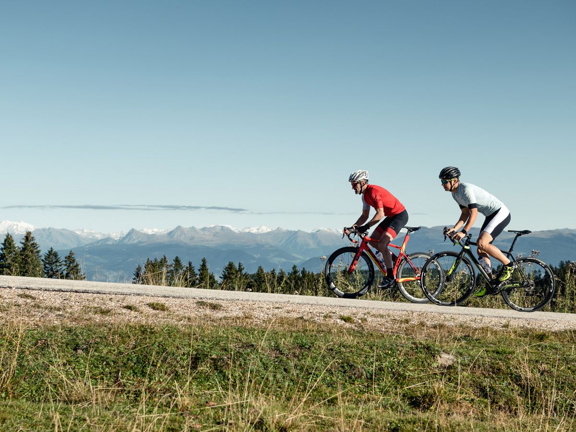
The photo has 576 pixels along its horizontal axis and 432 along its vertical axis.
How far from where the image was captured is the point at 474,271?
11.6m

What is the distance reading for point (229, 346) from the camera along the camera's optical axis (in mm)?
6798

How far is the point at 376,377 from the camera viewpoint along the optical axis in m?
6.38

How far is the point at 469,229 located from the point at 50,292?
27.9 ft

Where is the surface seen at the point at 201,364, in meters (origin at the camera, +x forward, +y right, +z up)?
(6.26, -1.05, -1.81)

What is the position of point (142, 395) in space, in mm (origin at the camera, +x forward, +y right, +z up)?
(5242, -1492, -1847)

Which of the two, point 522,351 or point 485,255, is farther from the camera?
point 485,255

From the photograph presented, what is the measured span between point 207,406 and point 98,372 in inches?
69.1

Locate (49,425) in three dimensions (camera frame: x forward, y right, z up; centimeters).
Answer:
(423, -199, -175)

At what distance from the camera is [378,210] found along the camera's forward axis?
1073 cm

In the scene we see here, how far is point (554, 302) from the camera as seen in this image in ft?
55.0

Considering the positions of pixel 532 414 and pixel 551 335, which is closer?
pixel 532 414

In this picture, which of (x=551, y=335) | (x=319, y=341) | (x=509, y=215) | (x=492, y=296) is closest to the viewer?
(x=319, y=341)

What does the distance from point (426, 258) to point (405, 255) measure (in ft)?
1.81

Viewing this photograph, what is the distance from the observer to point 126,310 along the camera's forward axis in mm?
9243

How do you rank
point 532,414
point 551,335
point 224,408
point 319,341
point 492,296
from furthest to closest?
1. point 492,296
2. point 551,335
3. point 319,341
4. point 532,414
5. point 224,408

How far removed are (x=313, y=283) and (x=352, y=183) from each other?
24.2ft

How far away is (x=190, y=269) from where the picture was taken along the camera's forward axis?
6667 cm

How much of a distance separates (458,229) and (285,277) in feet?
23.8

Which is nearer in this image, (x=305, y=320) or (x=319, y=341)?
(x=319, y=341)

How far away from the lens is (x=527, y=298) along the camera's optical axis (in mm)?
12284

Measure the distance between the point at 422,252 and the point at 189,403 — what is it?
26.3ft

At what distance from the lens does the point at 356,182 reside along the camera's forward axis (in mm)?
10642
